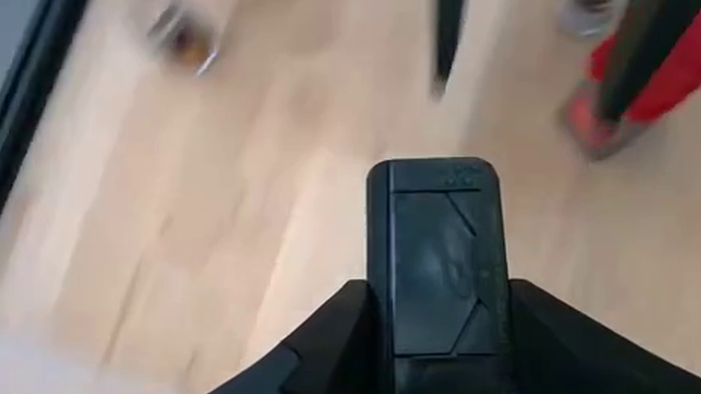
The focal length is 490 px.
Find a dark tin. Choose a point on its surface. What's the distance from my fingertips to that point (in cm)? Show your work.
Where the fingertips would meet: at (434, 310), depth ≈ 11.0 cm
Dark tin: at (438, 281), depth ≈ 9.9 cm
Forward = object depth − fingertip depth = 9.9 − 11.0 = -1.1 cm
Right of the fingertips ≈ 0.0 cm
Down from the fingertips ≈ -0.8 cm
Distance = √(forward² + right² + down²) = √((-1.1)² + 0.0² + (-0.8)²) = 1.4 cm
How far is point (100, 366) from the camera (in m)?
0.33
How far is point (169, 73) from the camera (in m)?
0.35
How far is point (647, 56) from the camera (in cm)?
13.9
